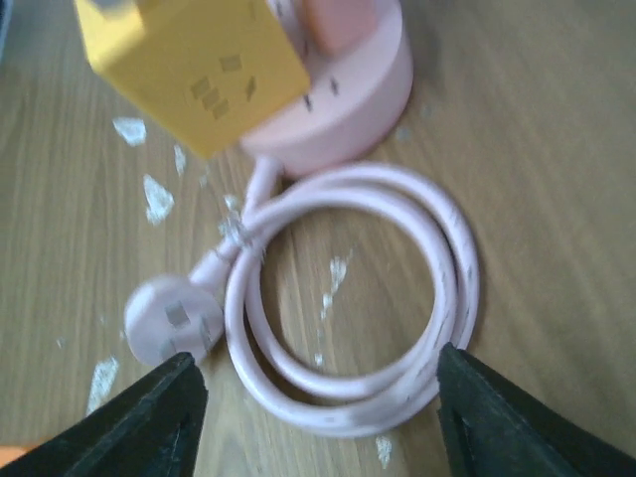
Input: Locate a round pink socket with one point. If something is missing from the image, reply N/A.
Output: [358, 94]
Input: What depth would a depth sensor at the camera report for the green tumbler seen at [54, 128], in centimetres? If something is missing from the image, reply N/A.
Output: N/A
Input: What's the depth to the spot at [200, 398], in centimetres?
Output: 9.5 centimeters
